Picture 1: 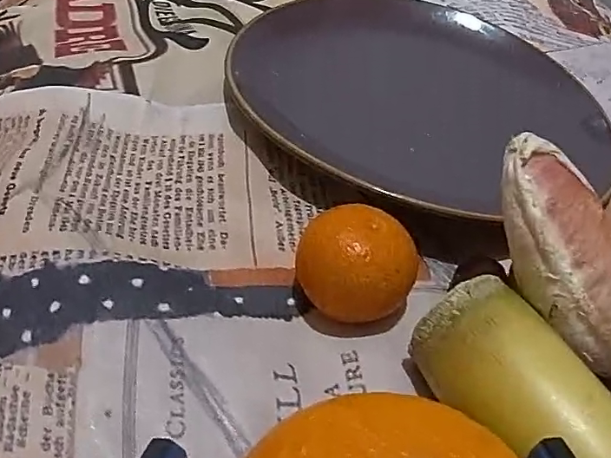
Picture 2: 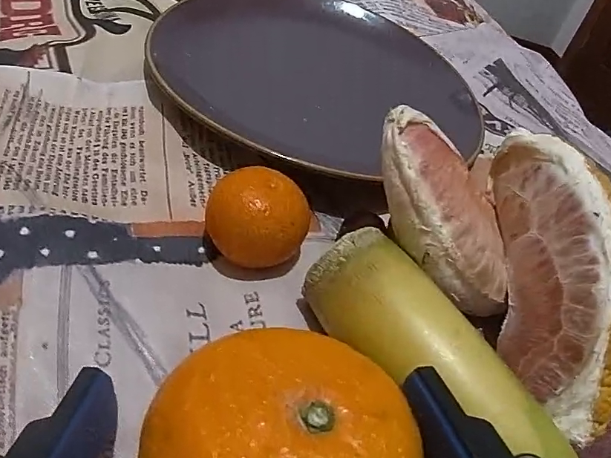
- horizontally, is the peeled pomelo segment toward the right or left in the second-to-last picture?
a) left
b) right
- b)
